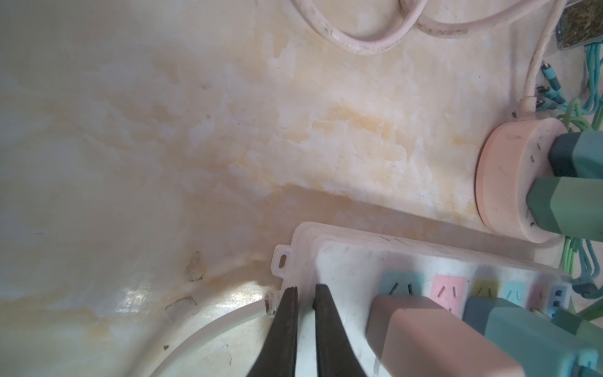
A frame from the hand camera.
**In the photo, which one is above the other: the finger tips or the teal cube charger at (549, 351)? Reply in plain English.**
In the photo, the finger tips are above the teal cube charger at (549, 351).

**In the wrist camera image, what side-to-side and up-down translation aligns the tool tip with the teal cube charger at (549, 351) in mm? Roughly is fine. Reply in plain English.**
Shift 127mm right and 36mm down.

